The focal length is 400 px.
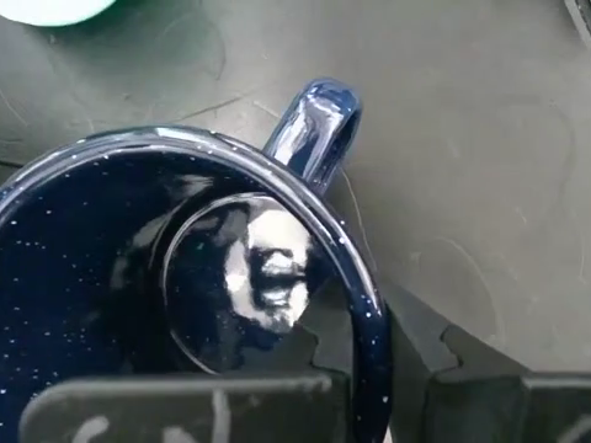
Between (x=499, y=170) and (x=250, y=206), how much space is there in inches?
4.53

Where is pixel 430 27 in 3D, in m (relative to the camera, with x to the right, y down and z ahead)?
(0.063, -0.090, 0.181)

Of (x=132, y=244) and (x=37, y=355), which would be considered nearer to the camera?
(x=37, y=355)

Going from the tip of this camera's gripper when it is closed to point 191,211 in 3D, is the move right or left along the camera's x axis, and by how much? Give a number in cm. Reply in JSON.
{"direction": "left", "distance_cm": 5.5}

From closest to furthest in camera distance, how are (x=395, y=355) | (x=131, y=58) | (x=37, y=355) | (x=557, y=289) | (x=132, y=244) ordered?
(x=395, y=355)
(x=37, y=355)
(x=132, y=244)
(x=557, y=289)
(x=131, y=58)

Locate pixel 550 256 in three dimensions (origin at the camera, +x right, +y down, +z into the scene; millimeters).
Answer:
(117, 16, 172)

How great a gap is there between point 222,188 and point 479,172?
116 mm

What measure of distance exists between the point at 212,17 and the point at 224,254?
0.12 metres

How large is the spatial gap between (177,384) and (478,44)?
7.76 inches

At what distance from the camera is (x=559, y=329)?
0.560 feet

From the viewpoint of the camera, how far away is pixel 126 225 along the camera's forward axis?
0.13 metres

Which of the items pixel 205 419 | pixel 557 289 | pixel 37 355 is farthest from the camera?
pixel 557 289

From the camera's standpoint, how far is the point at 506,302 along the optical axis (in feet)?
0.57

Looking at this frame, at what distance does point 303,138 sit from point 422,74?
102 mm

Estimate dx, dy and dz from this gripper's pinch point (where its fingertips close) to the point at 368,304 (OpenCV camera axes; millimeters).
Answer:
(-4, -3, -28)

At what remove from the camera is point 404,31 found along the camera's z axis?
18.2 centimetres

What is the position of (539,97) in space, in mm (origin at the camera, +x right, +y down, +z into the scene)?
(113, -57, 175)

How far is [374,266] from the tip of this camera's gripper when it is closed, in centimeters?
7.4

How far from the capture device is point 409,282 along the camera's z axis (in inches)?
7.02

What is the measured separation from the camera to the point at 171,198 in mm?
136

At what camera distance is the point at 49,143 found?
0.20m

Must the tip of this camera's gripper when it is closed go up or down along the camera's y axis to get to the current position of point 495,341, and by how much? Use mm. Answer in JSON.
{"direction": "down", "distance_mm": 34}

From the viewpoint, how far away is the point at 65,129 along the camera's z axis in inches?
7.73

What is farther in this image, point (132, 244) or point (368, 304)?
point (132, 244)

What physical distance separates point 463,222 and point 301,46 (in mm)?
111

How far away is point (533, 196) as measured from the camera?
0.17 metres

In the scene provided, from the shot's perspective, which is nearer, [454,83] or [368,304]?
[368,304]
